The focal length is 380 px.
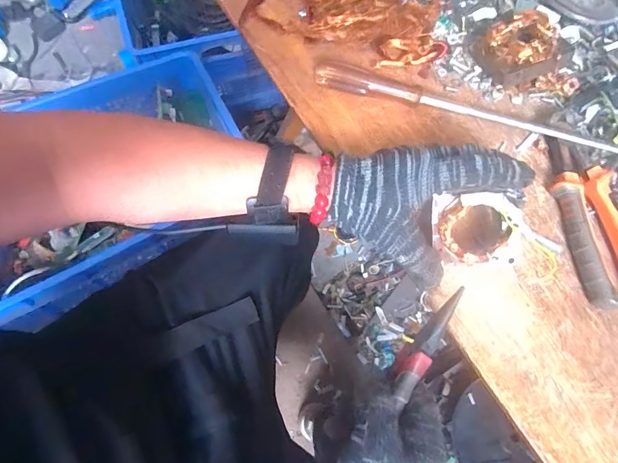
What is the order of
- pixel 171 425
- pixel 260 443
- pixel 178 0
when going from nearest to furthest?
pixel 171 425
pixel 260 443
pixel 178 0

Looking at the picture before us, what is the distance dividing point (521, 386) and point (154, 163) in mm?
350

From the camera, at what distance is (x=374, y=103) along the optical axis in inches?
16.54

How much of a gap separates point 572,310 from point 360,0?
384mm

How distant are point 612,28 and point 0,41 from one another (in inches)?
63.19

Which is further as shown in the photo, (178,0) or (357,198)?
(178,0)

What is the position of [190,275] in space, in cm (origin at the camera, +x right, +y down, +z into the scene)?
(-14.7, 5.5, 47.9)

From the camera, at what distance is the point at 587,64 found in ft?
1.436

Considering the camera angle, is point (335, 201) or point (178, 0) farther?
point (178, 0)

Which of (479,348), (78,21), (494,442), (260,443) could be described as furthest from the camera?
(78,21)

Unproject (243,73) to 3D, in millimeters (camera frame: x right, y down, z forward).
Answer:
(-180, -432, 1050)

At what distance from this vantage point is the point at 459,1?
459 millimetres

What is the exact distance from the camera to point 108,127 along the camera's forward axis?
0.294 m

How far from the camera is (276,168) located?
313 millimetres

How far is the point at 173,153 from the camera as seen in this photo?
0.297 meters

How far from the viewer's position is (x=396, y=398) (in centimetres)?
28.7

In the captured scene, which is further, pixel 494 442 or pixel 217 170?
pixel 494 442

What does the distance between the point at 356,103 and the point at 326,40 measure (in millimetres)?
84

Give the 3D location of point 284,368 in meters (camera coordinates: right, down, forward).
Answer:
(-0.062, 0.348, 0.971)

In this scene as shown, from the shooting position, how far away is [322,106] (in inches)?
16.33

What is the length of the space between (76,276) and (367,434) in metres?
0.593

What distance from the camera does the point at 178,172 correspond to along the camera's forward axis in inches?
11.65

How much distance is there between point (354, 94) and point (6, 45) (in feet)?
4.599
